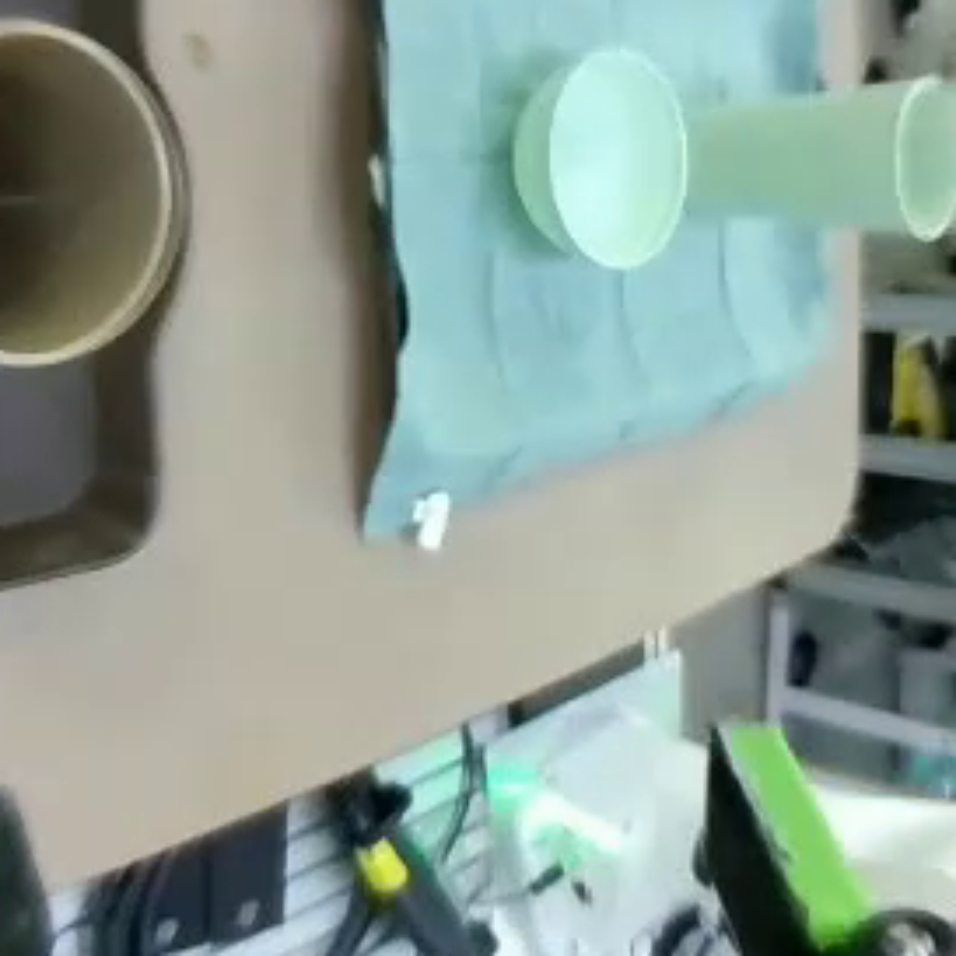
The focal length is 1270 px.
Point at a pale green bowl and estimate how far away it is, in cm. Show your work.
Pixel: (604, 124)
Endpoints: (602, 50), (602, 264)
Apparent size = 264 - 50 = 214 px
True size: about 11.0 cm
Depth = focal length * true size / apparent size = 1270 * 11.0 / 214 = 65.3 cm
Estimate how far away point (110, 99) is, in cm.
33.5
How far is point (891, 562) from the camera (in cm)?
249.2
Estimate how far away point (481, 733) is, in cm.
89.8
